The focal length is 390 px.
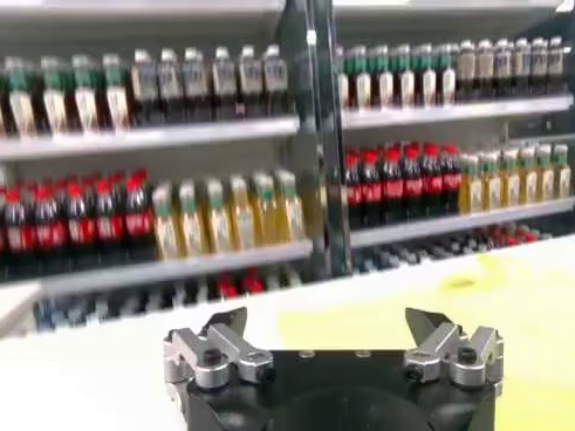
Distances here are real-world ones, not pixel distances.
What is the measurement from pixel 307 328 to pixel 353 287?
10.6 cm

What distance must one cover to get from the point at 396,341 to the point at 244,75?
79.3 centimetres

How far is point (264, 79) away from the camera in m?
1.00

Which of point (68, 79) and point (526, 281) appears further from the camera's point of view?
point (68, 79)

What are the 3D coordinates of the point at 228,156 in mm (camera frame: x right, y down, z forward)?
(-165, -167, 1111)

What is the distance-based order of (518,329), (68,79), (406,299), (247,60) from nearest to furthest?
(518,329) → (406,299) → (68,79) → (247,60)

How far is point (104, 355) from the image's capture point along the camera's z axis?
0.39 meters

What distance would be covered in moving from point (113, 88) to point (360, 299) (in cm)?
71.6

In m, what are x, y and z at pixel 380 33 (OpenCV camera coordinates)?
(0.273, -0.534, 1.129)

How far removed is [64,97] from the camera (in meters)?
0.84

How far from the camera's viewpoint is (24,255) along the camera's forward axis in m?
0.77

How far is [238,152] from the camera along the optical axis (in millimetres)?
1114

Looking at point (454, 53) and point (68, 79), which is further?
point (454, 53)

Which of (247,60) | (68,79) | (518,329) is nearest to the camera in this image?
(518,329)

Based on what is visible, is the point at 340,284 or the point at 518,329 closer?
the point at 518,329

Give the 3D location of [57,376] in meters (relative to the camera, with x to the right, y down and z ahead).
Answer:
(-0.215, 0.151, 0.365)

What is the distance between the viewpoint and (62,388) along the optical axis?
1.146ft

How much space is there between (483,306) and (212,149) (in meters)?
0.85

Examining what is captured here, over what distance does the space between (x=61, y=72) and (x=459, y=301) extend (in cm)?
88.8

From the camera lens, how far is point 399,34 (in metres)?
1.15

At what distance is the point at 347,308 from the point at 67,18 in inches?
34.22

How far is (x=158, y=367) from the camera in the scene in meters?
0.37

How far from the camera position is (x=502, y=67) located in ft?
3.53
